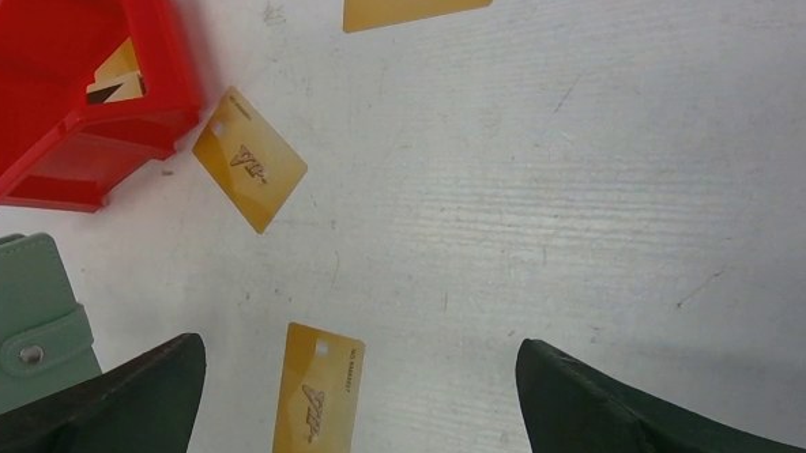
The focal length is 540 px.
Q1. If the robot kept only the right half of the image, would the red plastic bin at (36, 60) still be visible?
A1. no

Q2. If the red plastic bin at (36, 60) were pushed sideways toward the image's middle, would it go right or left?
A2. right

